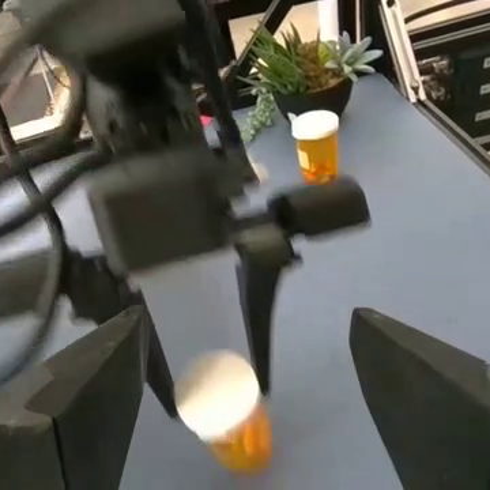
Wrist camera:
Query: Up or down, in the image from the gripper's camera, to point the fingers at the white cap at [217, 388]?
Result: down
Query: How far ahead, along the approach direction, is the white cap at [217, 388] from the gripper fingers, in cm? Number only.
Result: 9.3
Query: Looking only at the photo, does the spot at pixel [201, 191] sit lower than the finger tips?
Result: no
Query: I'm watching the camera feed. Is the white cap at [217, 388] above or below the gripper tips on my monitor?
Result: below
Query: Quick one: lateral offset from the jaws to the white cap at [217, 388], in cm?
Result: left 0.7
